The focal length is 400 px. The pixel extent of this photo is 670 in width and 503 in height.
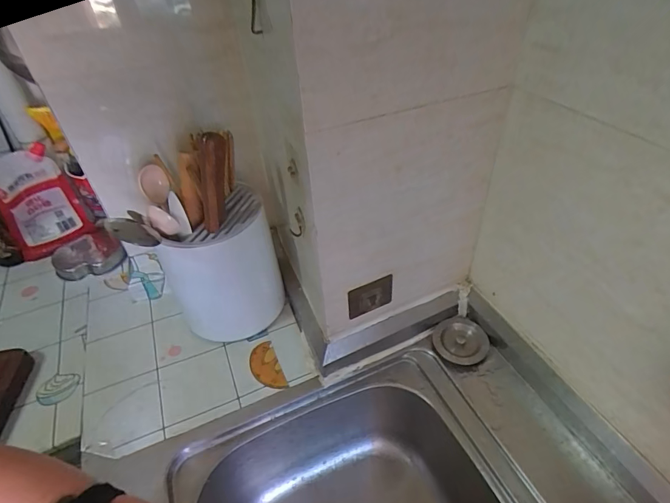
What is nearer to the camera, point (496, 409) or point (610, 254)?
point (610, 254)

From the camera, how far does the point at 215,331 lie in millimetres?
626

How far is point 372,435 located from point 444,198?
1.395ft

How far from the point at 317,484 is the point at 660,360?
530 millimetres

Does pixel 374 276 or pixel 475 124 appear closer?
pixel 475 124

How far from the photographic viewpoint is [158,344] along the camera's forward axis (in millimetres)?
641

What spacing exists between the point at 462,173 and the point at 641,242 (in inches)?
7.92

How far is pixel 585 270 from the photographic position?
0.42m

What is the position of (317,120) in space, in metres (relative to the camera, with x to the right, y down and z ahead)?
(-0.015, -0.119, 0.363)

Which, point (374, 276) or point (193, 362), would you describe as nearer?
point (374, 276)

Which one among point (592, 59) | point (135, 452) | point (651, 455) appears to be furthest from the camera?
point (135, 452)

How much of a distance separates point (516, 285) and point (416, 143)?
0.26 m

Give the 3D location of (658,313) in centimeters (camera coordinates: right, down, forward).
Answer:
(31.3, 5.9, 36.4)

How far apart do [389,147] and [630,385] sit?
0.38m

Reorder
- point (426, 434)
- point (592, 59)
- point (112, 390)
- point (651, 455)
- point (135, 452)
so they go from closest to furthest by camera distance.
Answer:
point (592, 59), point (651, 455), point (135, 452), point (112, 390), point (426, 434)

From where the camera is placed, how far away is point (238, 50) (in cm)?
51.2

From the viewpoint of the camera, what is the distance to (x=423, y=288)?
0.59m

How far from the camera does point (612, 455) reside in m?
0.46

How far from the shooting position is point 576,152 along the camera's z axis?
39.3 cm

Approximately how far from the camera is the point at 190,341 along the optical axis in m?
0.64

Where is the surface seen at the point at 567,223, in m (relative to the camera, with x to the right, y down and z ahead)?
(0.258, -0.031, 0.425)

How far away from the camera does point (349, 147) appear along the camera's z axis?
0.40 m

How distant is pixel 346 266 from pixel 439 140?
0.19 meters
